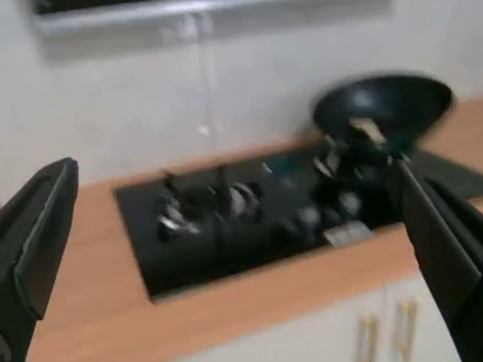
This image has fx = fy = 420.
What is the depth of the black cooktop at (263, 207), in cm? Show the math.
Real size ≈ 42.4 cm
Edge pixels: (133, 245), (339, 186)
Size in the image = √((339 - 133)² + (245 - 186)²) = 214 px
Distance from the camera = focal length × real size / size in the image = 420 × 42.4 / 214 = 83.2 cm
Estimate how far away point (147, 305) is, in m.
0.600
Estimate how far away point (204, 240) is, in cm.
72.0
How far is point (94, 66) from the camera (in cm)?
86.8
